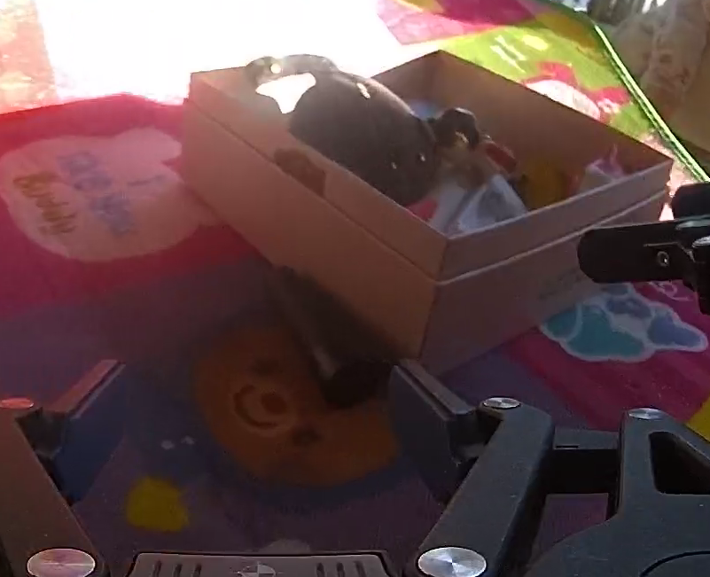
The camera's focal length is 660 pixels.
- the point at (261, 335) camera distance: 10.8 inches
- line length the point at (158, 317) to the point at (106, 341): 1.0 inches
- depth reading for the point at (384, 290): 9.8 inches
